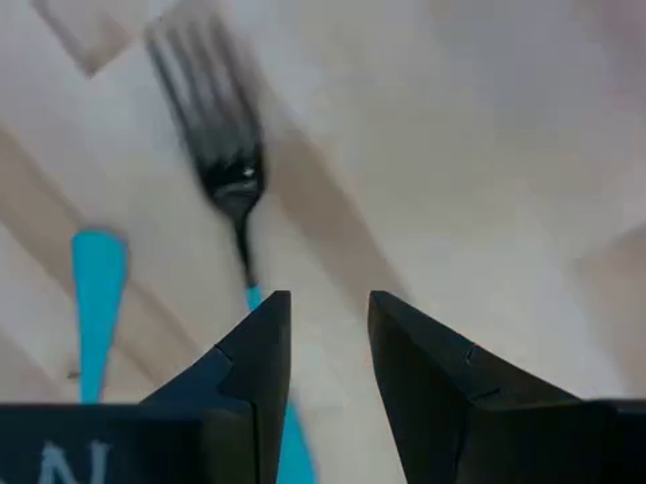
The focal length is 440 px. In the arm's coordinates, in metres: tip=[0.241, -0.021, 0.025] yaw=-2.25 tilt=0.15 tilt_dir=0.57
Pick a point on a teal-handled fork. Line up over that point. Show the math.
Teal-handled fork: pixel (222, 148)
Going straight down, the gripper lands at: (345, 262)
Error right in the image ~ -0.038 m
Error up in the image ~ 0.036 m
Image right, in the arm's axes = (cos(yaw), sin(yaw)) = (cos(-2.25), sin(-2.25)) = (-0.628, -0.778)
Image up, in the arm's axes = (-sin(yaw), cos(yaw)) = (0.778, -0.628)
Move = error right * image right + error up * image up = -0.038 * (-0.628, -0.778) + 0.036 * (0.778, -0.628) = (0.052, 0.007) m
Target = tip + move = (0.241, -0.021) + (0.052, 0.007) = (0.293, -0.014) m
Distance to move = sqrt(0.052**2 + 0.007**2) = 0.052 m
Lined up before moving (within 0.02 m)? 0.052 >= 0.02, so no
